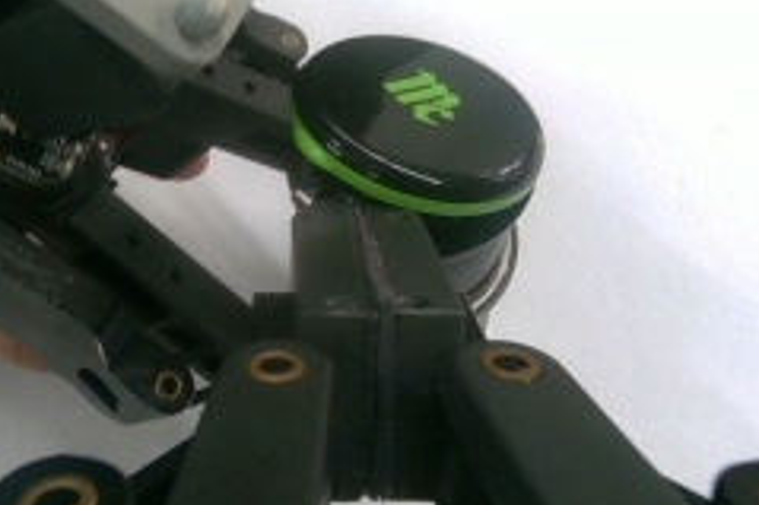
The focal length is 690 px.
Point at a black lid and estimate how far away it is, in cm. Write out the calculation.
Pixel: (417, 128)
Opposite edges: (295, 85), (539, 167)
Apparent span = √((539 − 295)² + (167 − 85)²) = 257 px
Actual span ≈ 4.1 cm
Depth = focal length × actual span / apparent span = 690 × 4.1 / 257 = 11.0 cm
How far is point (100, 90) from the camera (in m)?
0.077
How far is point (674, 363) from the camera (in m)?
0.191
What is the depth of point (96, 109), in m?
0.080
